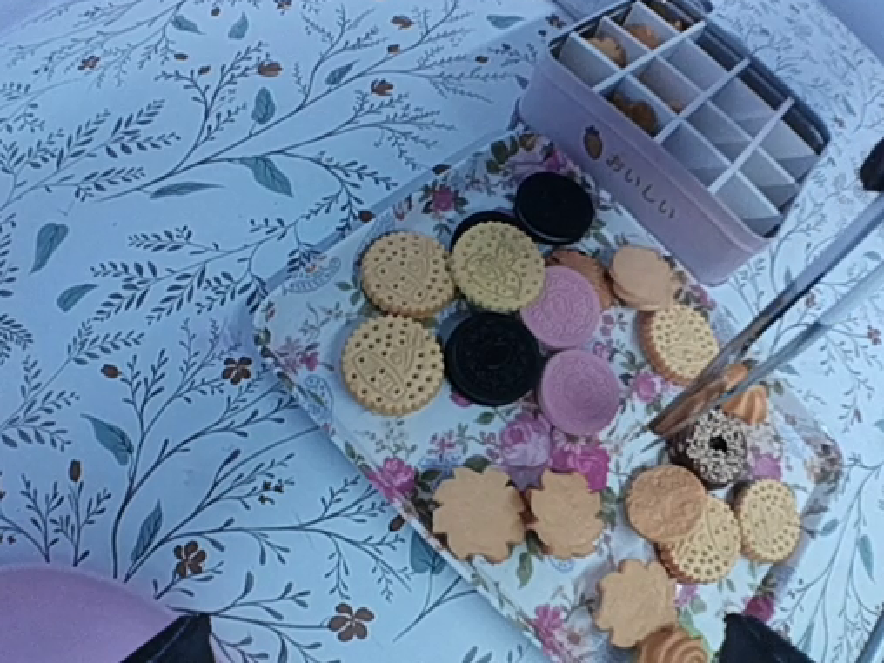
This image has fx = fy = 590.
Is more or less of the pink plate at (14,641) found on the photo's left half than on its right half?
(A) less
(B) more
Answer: B
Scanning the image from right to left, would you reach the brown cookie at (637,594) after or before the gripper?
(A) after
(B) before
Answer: B
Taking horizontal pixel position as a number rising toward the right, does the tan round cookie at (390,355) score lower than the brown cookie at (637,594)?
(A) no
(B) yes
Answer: B
